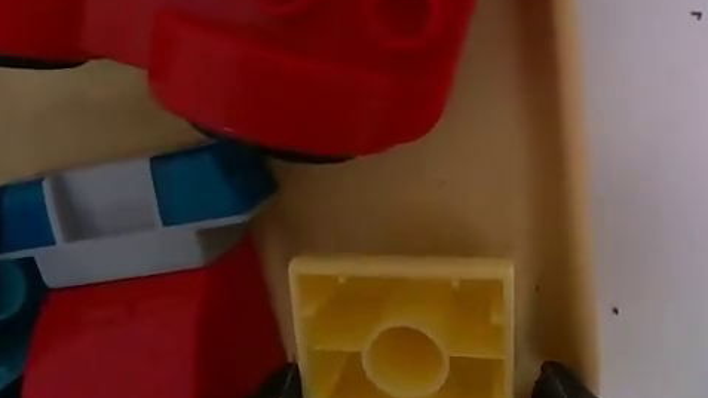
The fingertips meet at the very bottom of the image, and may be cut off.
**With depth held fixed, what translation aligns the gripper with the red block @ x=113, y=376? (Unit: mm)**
Left 47 millimetres, up 8 millimetres

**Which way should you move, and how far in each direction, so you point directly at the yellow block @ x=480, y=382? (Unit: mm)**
Right 9 millimetres, up 8 millimetres

